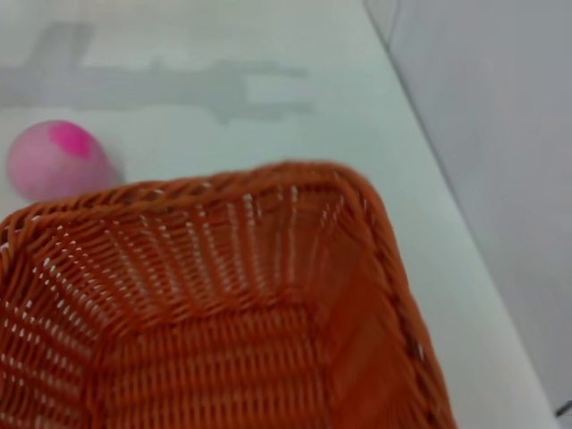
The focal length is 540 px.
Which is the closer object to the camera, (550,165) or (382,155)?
(550,165)

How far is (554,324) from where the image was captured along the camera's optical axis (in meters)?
0.31

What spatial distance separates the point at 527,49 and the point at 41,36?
16.54 inches

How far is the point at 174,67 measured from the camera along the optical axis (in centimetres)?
49.3

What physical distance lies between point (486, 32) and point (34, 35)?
15.66 inches

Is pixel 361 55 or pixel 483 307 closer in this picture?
pixel 483 307

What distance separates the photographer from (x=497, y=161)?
0.35 metres

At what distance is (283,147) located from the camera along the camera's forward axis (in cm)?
43.9

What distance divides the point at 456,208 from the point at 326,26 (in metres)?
0.26

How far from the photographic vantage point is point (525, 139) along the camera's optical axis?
0.32 m

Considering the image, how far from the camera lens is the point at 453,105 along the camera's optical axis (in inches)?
15.66

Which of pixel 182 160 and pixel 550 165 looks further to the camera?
pixel 182 160

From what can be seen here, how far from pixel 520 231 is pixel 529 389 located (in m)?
0.10

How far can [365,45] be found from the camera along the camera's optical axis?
536 millimetres

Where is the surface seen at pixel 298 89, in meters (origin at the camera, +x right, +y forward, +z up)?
(0.006, 0.486, 0.113)

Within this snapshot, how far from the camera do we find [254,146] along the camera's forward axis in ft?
1.43

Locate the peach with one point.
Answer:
(56, 160)

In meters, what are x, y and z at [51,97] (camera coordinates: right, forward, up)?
(-0.199, 0.452, 0.098)
